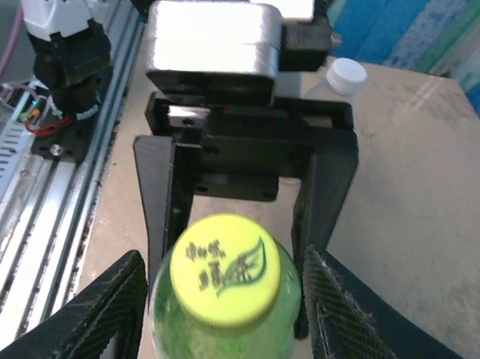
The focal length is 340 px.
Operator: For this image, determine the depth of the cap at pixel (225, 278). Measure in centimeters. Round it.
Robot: Approximately 8 cm
